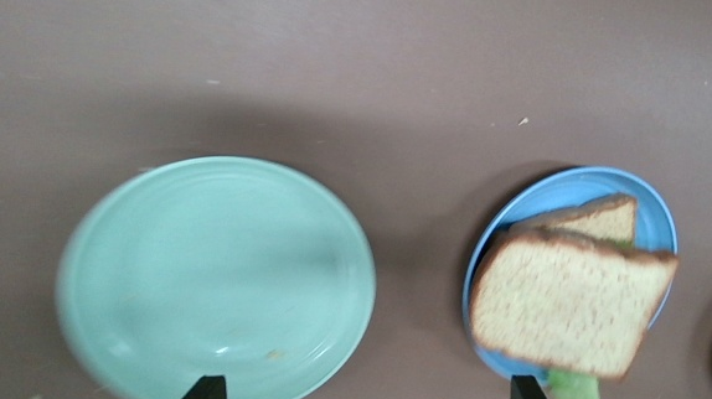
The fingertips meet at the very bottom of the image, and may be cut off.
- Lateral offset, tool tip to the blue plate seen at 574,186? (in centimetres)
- right: 15.3 cm
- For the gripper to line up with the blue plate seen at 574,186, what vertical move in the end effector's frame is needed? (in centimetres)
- up: 5.6 cm
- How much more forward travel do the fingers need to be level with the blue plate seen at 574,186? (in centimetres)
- 23.5 cm
